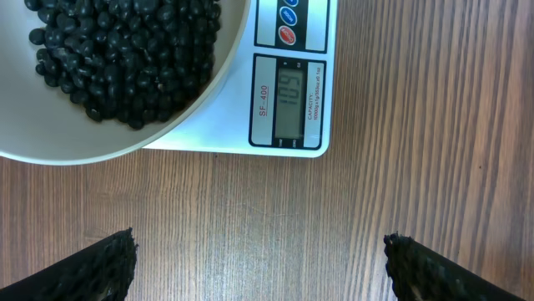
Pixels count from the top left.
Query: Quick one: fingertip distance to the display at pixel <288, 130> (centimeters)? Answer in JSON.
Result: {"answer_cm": 12}
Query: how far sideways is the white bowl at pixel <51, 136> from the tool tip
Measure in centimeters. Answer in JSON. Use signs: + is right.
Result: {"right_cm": -12}
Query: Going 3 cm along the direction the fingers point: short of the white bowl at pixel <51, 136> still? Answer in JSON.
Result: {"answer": true}
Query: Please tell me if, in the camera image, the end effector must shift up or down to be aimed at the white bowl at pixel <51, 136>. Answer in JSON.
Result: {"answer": "up"}
